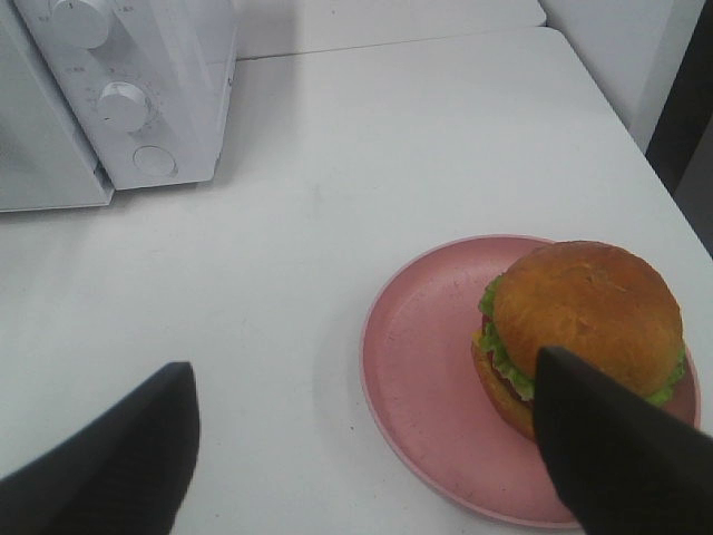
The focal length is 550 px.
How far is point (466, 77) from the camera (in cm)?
64.2
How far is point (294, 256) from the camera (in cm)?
47.7
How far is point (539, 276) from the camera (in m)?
0.287
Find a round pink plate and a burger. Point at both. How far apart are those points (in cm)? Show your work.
Round pink plate: at (423, 369), depth ≈ 38.3 cm
Burger: at (579, 336), depth ≈ 26.2 cm
Gap across the image ≈ 7.2 cm
Depth gap = 38.3 − 26.2 = 12.1 cm
Distance = √(gap across the image² + depth gap²) = √(7.2² + 12.1²) = 14.1 cm
